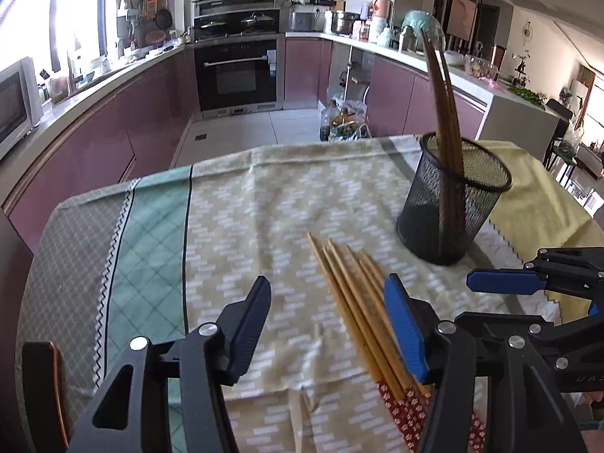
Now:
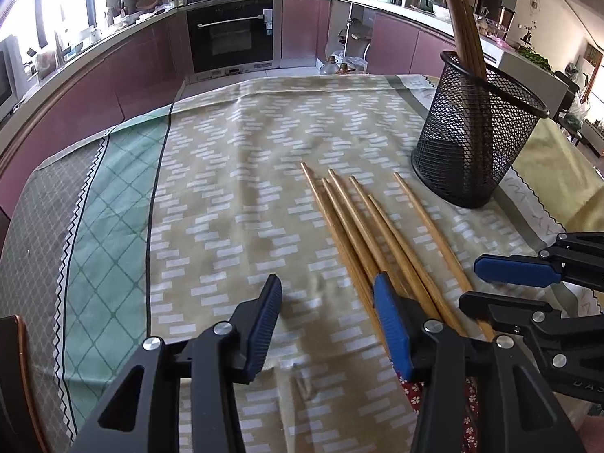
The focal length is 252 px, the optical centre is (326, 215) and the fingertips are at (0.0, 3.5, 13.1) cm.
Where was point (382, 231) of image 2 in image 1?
[368, 289]
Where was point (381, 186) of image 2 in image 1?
[370, 252]
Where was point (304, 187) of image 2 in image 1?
[309, 254]
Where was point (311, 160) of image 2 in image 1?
[314, 230]
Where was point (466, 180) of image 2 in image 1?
[440, 244]
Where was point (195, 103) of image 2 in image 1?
[212, 168]
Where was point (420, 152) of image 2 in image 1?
[404, 218]
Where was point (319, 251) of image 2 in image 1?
[320, 305]
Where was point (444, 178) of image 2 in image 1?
[423, 240]
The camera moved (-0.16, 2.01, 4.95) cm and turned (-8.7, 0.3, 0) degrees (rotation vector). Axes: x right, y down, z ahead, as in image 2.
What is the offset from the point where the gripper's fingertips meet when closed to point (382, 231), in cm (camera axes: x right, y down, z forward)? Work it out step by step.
Match in image 1: (368, 289)
Lens distortion: too large to triangulate
Depth by eye ≈ 15.4 cm
Right of the camera = (x − centre x) × depth ÷ focal length = (382 − 326) × 15.4 ÷ 252 = 3.4 cm
Down from the camera = (y − centre y) × depth ÷ focal length = (231 − 215) × 15.4 ÷ 252 = 1.0 cm
Offset = (right, down, depth) − fingertips = (3.4, 1.0, 15.4) − (0.0, 3.5, 13.1) = (3.4, -2.5, 2.3) cm
Would closing now pinch that exact spot? no
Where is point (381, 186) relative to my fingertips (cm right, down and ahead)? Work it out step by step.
Match in image 1: (370, 252)
Lens distortion: small
Corrected for the turn = (370, 252) rotated by (8.7, -0.3, 0) degrees = (368, 213)
Shift in y = 213 − 186 = 27 px
Pixels from centre = 213 − 215 = -2 px
Depth = (focal length × move down − pixels from centre × move ahead) ÷ shift = (252 × 2.01 − (-2) × 4.95) ÷ 27 = (506.52 − (-9.9)) ÷ 27 = 516.42 ÷ 27 = 19.1 cm
Right of the camera = (x − centre x) × depth ÷ focal length = (381 − 326) × 19.1 ÷ 252 = 4.2 cm
Down from the camera = (y − centre y) × depth ÷ focal length = (186 − 215) × 19.1 ÷ 252 = -2.2 cm
Offset = (right, down, depth) − fingertips = (4.2, -2.2, 19.1) − (0.0, 3.5, 13.1) = (4.2, -5.7, 6.0) cm
Would closing now pinch that exact spot? no
